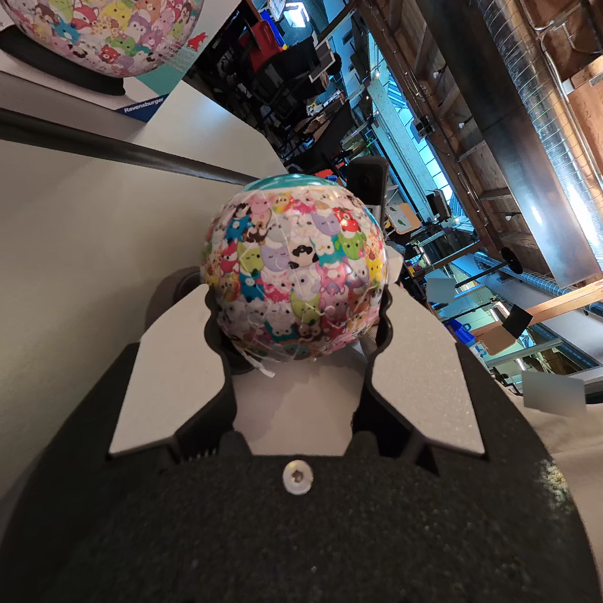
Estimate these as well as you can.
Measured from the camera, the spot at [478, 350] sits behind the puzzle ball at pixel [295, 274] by 247.9 centimetres.
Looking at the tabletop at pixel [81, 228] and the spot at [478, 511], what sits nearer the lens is the spot at [478, 511].
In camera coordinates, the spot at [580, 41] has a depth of 264.8 centimetres.
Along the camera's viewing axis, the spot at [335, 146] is 206.3 centimetres out.
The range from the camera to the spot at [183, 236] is 21.4 centimetres.
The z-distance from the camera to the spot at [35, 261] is 12.0 centimetres.
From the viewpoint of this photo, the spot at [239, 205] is 12.9 centimetres away.
